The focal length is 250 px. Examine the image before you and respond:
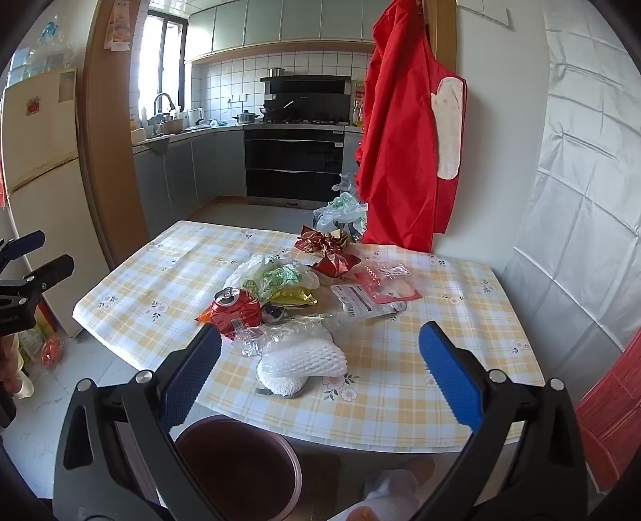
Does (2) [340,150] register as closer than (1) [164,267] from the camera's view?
No

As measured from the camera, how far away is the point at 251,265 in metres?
0.49

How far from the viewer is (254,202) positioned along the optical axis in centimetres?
229.8

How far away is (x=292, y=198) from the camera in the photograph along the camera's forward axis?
7.326ft

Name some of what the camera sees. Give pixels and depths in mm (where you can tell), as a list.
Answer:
- round dark-brown plastic bin (240, 464)
- red apron (404, 152): 596 mm
- gold foil wrapper (292, 296): 492 mm
- white foam fruit net (300, 360)
- barcode label (364, 301): 523 mm
- dented red drink can (234, 308): 404 mm

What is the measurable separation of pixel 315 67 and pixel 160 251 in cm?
235.5

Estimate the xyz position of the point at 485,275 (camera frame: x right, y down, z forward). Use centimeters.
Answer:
(52.5, 6.1, 66.0)

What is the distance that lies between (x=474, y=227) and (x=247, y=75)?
8.892ft

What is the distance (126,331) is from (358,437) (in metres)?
0.52

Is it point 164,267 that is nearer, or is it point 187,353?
point 187,353

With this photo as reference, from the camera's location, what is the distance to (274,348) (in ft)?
1.15

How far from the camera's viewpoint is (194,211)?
194.3 cm

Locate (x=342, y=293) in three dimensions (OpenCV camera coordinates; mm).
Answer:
(46, 78, 520)

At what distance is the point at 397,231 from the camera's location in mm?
737

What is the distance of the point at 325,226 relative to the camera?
1.42 metres

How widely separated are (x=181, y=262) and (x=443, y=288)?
2.453 feet

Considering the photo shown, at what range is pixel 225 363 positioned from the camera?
39.5 cm

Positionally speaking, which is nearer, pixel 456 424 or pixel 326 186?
pixel 456 424
